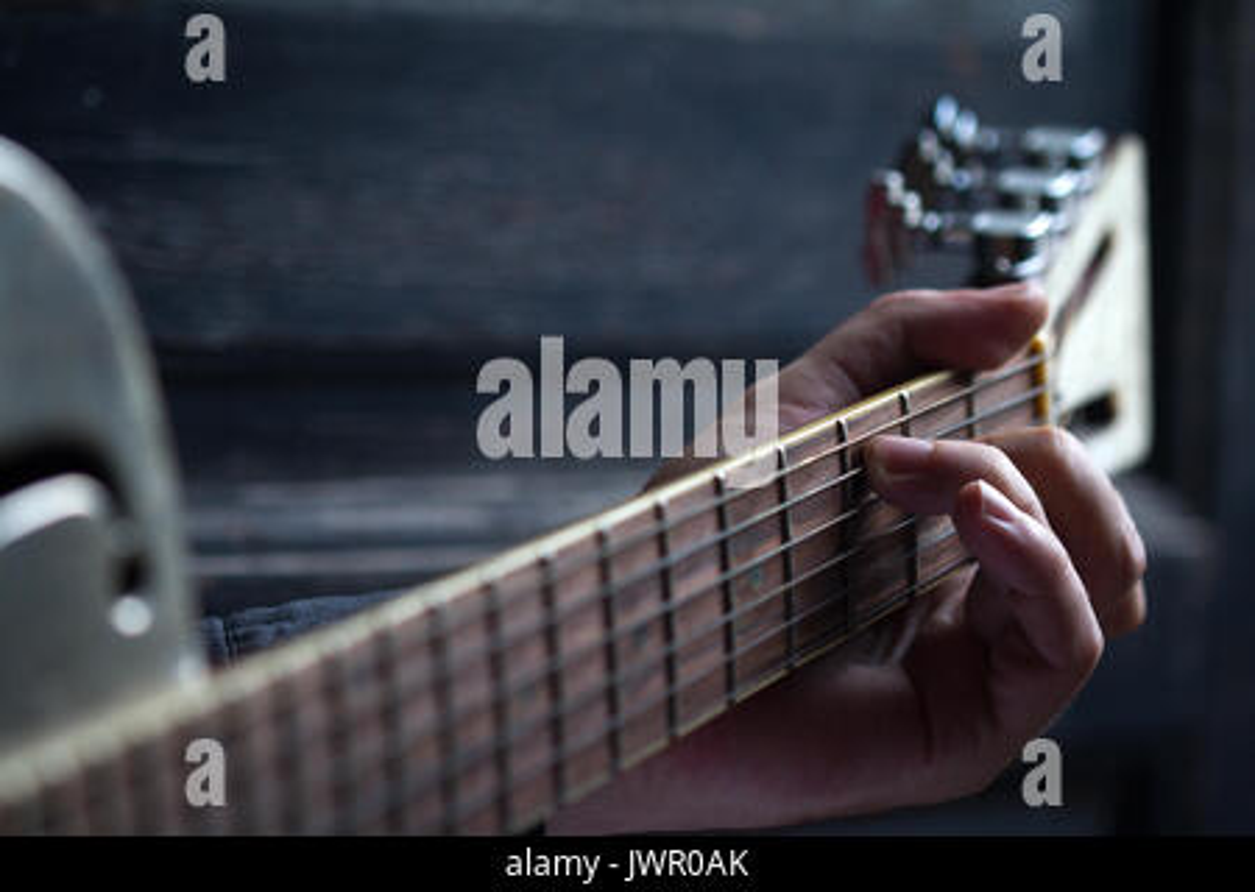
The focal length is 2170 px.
### Let me know the depth of point (369, 129).
a. 118.8 centimeters
b. 57.0 centimeters
b

### From the camera, how far is the tuning peg at (888, 224)?
a. 50.1 centimeters
b. 72.4 centimeters
c. 34.7 centimeters
a

### How far off is point (1063, 221) from whoever took this picture?
a. 21.0 centimeters
b. 49.7 centimeters
c. 32.3 centimeters
b

### In this image, is point (709, 154) over 29 centimeters away from the camera?
a. No
b. Yes
b

### What's the distance from my viewpoint to point (561, 121)?
a. 105.5 centimeters
b. 59.8 centimeters
b

